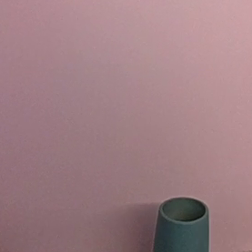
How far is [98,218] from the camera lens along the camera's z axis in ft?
1.88

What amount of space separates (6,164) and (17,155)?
0.097 ft

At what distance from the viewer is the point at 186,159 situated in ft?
1.81

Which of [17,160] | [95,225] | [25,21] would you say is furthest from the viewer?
[95,225]

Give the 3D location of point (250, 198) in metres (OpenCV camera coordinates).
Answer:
(0.250, 0.145, 0.580)

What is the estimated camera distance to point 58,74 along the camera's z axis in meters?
0.50

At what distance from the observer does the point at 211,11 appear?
48.5 centimetres

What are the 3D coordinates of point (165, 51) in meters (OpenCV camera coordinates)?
(0.065, -0.124, 0.501)

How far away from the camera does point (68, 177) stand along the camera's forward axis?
1.803ft

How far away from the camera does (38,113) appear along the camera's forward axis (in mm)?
517

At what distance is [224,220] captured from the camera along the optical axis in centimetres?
59.1

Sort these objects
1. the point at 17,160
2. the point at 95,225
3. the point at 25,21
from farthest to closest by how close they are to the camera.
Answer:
the point at 95,225
the point at 17,160
the point at 25,21

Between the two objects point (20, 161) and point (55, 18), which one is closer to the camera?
point (55, 18)

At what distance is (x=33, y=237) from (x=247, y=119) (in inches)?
18.62

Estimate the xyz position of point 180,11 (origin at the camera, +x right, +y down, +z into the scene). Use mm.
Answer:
(88, -190, 484)

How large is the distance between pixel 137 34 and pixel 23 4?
197 millimetres

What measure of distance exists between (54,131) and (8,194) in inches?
6.19

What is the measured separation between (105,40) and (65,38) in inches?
2.59

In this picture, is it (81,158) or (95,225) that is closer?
(81,158)

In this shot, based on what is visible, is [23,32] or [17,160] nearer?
[23,32]

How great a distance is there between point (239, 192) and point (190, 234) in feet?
0.76

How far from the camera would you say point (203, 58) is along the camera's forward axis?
1.659ft

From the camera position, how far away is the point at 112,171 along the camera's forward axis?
550mm
